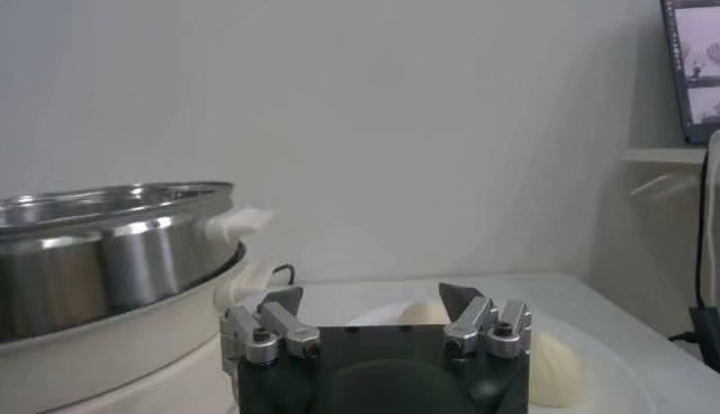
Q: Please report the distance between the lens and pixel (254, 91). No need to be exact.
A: 0.63 meters
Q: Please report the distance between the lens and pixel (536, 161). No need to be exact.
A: 0.66 meters
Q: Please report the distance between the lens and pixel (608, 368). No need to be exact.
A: 0.38 meters
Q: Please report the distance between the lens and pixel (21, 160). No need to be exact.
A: 0.66 meters
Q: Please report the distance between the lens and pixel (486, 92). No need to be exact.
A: 0.64 meters
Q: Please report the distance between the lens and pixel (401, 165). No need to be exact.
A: 0.66 meters
